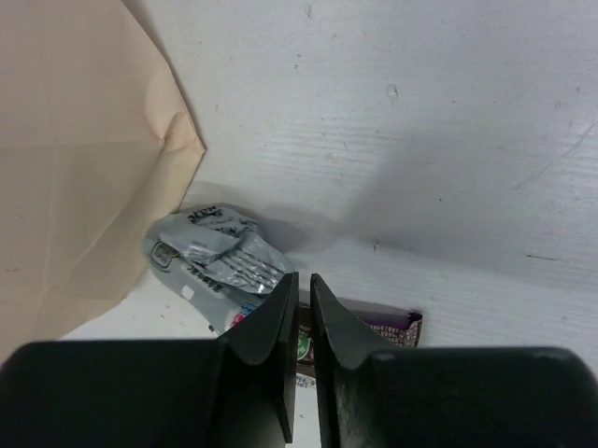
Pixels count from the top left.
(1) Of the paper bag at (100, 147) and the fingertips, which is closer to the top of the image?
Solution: the paper bag at (100, 147)
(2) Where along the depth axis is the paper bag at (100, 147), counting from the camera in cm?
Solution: roughly 14.2 centimeters
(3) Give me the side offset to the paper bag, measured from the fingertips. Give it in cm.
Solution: 7.9 centimeters to the left
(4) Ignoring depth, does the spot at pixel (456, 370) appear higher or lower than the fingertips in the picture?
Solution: lower
